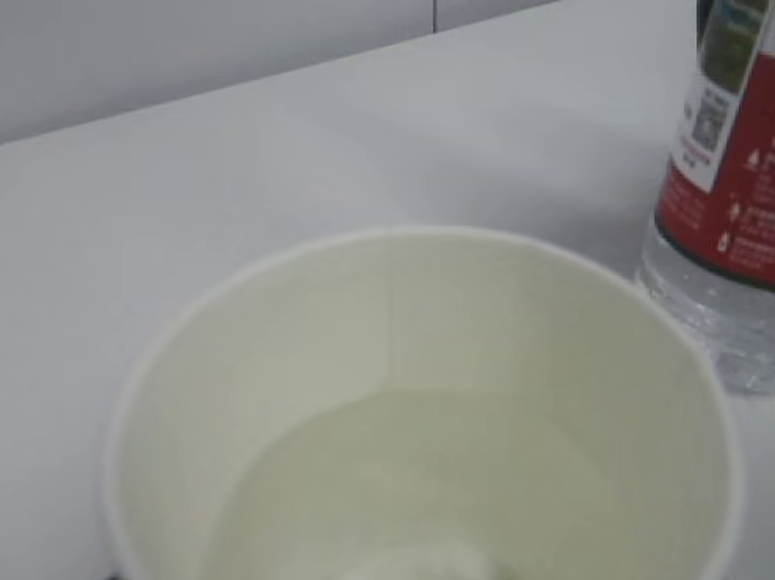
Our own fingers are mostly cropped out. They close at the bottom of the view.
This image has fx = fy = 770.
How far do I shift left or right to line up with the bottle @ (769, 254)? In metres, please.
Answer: 0.083 to the right
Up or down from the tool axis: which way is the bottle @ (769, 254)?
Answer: up
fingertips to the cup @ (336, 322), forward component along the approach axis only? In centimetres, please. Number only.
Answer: 0.6
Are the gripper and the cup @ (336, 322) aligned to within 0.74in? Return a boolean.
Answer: false
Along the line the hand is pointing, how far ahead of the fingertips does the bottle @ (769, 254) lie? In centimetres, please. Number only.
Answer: 8.0
